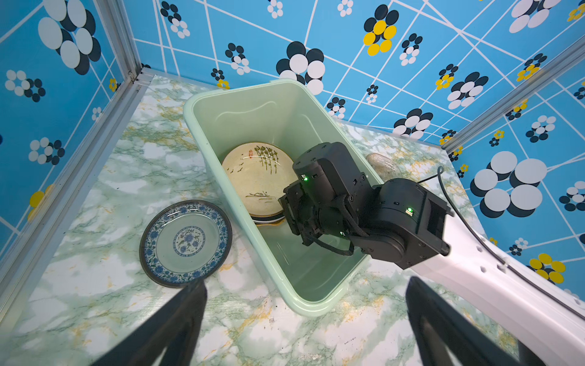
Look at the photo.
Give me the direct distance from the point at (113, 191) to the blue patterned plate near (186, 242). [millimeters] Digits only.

170

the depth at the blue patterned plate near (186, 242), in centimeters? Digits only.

39.5

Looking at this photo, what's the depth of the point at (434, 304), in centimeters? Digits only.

7.6

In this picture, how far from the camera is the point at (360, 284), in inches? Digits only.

18.8

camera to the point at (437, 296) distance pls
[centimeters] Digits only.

8.1

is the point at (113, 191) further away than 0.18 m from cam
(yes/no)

yes

